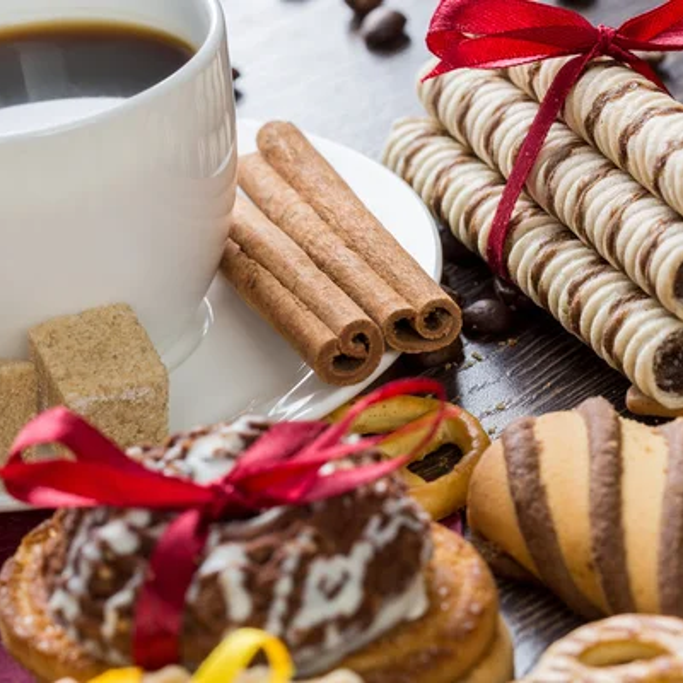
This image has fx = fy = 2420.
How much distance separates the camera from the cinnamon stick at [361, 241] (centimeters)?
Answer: 41.5 centimeters
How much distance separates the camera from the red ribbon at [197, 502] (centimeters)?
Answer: 32.5 centimeters
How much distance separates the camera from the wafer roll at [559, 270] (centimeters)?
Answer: 40.3 centimeters
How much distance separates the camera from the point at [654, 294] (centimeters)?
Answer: 38.2 centimeters
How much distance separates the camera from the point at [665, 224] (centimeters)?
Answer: 38.0 centimeters
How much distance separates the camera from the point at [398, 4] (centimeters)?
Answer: 54.3 centimeters
